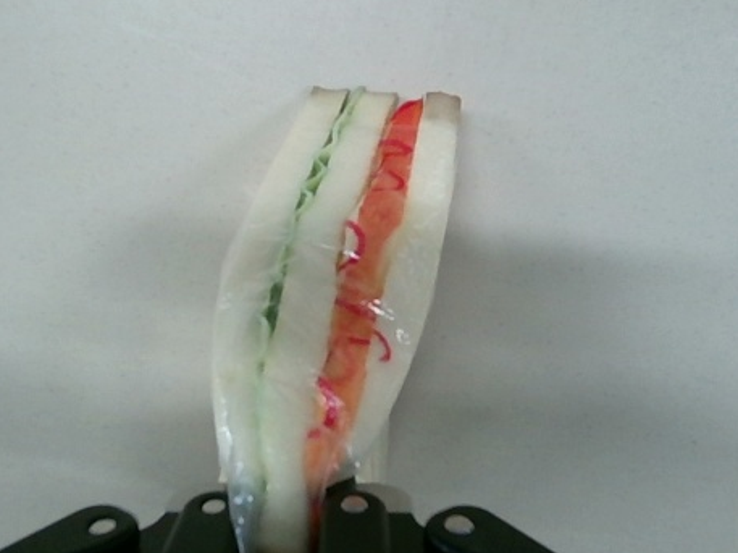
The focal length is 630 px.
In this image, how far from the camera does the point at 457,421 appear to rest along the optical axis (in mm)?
224

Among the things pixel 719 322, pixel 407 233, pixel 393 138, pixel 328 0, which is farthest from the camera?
pixel 719 322

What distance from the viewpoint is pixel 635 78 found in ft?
0.648

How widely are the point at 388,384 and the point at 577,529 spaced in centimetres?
15.3

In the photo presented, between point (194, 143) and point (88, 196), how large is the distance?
39 mm

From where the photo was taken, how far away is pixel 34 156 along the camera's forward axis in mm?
194

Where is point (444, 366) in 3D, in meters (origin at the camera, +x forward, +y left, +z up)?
(0.219, -0.026, -0.031)

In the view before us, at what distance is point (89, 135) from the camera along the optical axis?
0.193m

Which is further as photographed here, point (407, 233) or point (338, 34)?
point (338, 34)

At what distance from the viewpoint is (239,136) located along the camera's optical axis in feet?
0.642

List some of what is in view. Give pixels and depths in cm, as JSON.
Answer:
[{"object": "wrapped sandwich", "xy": [346, 280], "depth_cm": 12.8}, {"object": "tray", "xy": [23, 183], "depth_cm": 19.6}]

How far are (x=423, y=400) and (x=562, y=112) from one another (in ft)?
0.350

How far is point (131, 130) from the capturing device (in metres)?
0.193

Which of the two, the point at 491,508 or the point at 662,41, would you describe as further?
the point at 491,508

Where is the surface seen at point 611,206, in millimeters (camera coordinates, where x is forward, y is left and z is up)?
(207, -79, 23)

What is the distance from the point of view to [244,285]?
0.131 metres

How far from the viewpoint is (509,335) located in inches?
8.54

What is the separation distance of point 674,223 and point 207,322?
0.159 m
